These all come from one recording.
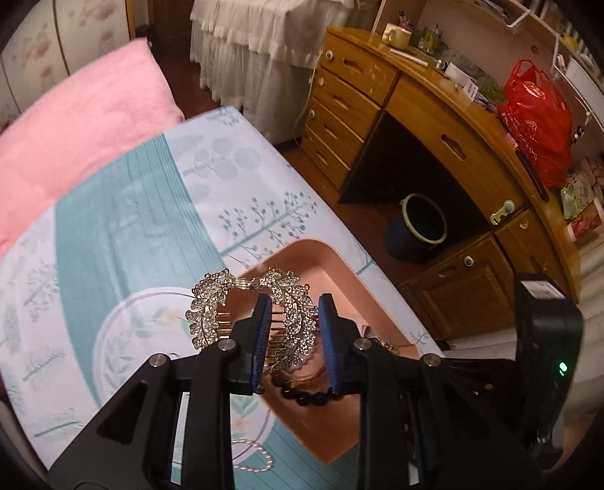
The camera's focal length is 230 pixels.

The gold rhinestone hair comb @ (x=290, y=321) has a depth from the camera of 12 cm.
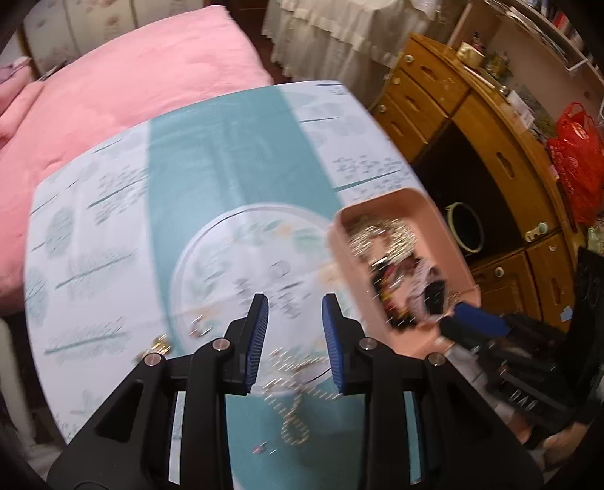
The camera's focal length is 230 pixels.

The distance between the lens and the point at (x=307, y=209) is 27 cm.
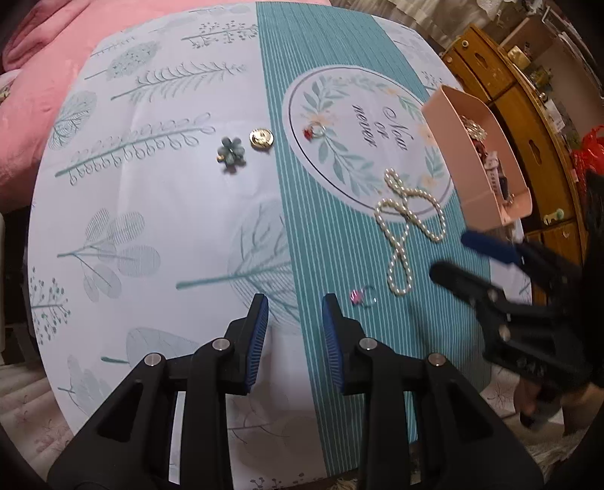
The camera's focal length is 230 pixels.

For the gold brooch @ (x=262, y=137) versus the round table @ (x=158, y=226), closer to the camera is the round table.
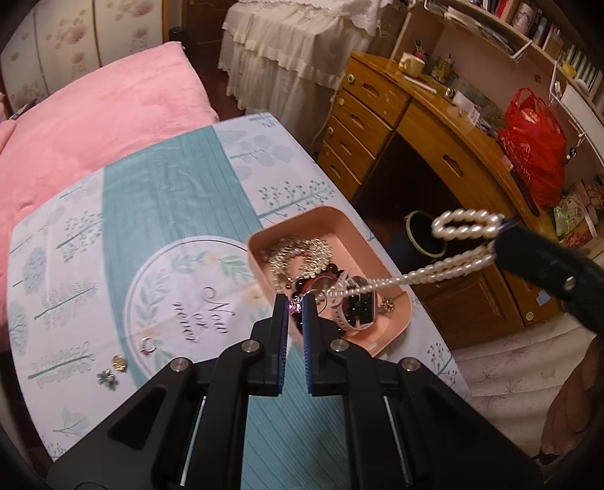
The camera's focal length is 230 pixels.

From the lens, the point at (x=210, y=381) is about 6 cm away.
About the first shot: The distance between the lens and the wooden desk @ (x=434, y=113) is 48 cm.
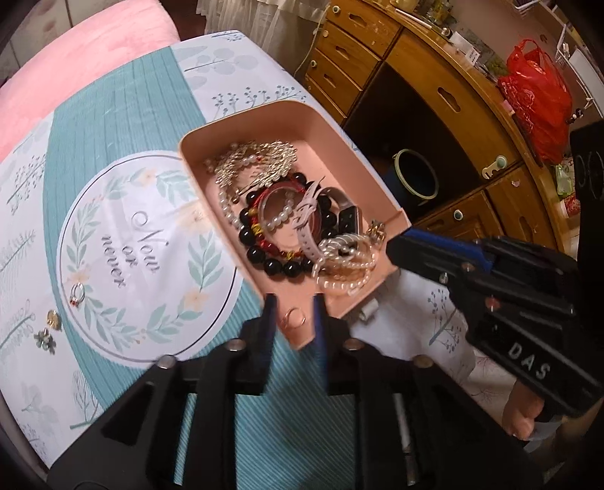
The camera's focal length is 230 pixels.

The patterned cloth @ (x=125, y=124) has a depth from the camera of 19 cm.
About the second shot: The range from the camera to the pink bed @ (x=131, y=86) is 52 cm.
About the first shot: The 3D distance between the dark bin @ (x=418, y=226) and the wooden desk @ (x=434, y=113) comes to 52 cm.
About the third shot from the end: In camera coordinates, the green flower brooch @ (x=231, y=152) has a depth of 16 cm.
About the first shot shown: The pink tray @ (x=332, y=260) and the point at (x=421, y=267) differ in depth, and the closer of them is the pink tray @ (x=332, y=260).
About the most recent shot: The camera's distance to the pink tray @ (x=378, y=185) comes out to 18 cm.
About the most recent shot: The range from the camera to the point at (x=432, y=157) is 88 cm.
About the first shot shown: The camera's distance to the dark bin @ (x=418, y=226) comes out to 89 cm.
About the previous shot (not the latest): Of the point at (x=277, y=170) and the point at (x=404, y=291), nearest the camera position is the point at (x=404, y=291).
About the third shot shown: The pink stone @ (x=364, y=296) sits 17 cm from the camera.
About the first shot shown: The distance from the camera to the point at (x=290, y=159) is 117 cm.
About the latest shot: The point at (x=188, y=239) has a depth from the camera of 18 cm.
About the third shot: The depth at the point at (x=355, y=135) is 20 cm.
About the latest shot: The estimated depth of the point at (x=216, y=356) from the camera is 7 cm.
